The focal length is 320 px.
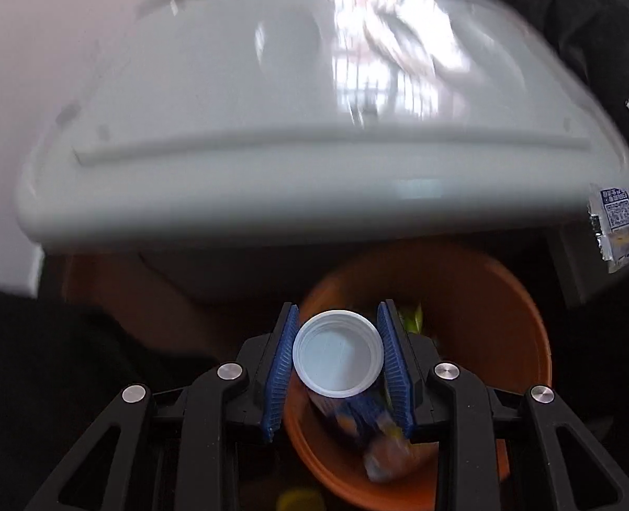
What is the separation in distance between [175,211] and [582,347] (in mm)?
487

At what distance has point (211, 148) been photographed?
0.21 m

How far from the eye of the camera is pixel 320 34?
0.28 metres

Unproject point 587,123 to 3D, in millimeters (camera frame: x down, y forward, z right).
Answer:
(-146, 244, 309)

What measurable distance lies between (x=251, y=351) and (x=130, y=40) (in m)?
0.42

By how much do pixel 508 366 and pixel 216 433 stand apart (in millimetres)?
314

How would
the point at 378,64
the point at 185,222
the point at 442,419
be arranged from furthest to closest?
the point at 378,64, the point at 185,222, the point at 442,419

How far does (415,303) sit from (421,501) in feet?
0.70

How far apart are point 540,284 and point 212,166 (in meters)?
0.52

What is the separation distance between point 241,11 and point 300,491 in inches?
26.39

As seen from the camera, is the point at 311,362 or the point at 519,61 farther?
the point at 519,61

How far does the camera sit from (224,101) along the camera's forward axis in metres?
0.23

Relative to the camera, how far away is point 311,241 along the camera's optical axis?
19.2 centimetres

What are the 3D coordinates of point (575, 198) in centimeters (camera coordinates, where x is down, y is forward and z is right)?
(-4.3, 19.2, 20.8)

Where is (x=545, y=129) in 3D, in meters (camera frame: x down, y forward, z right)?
(-0.117, 0.229, 0.217)

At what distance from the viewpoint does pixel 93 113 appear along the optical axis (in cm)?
23.0

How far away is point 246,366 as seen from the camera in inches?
3.43

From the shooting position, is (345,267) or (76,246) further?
(345,267)

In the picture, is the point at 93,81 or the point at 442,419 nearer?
the point at 442,419

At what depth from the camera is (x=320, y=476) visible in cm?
19.2

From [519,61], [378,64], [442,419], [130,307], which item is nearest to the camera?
[442,419]

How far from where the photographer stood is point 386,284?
30.1 centimetres

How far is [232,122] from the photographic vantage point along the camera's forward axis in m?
0.22
